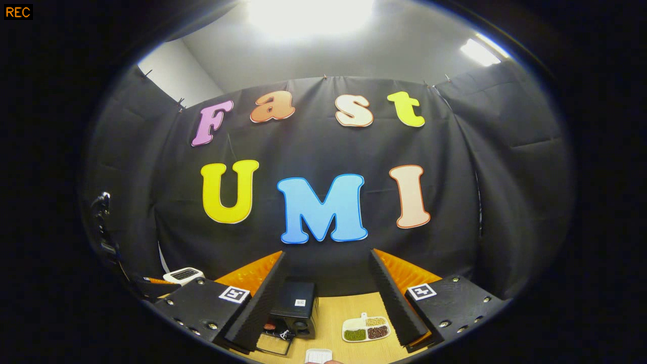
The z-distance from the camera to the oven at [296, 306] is 32 cm.
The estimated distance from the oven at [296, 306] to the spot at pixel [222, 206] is 54 cm.
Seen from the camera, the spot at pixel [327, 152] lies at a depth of 65 cm.
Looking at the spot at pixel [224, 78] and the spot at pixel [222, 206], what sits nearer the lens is the spot at pixel [222, 206].
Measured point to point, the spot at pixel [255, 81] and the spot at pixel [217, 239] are 198 cm apart.
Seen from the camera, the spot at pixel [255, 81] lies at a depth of 147 cm.
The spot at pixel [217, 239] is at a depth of 59 cm.
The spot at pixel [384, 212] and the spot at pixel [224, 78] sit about 249 cm from each other.
